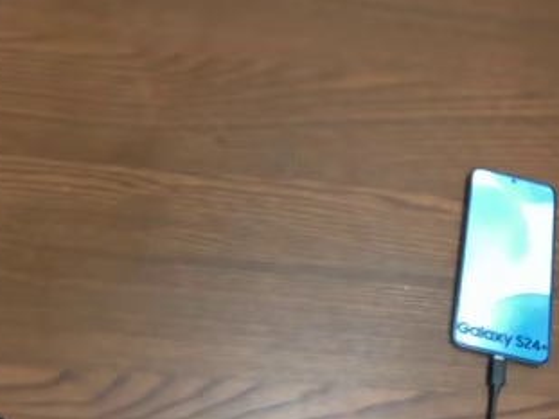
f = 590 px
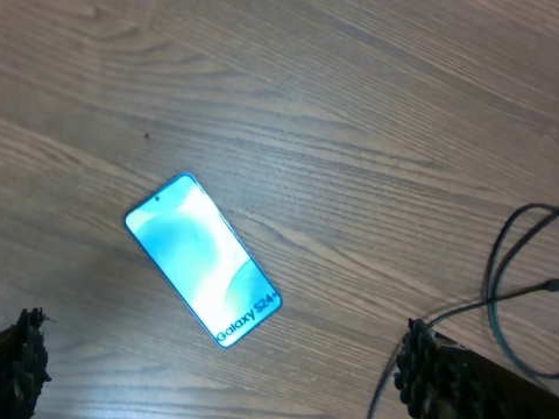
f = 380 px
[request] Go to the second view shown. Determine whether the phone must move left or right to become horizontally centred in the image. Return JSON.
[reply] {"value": "right"}
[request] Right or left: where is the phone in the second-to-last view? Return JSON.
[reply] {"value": "right"}
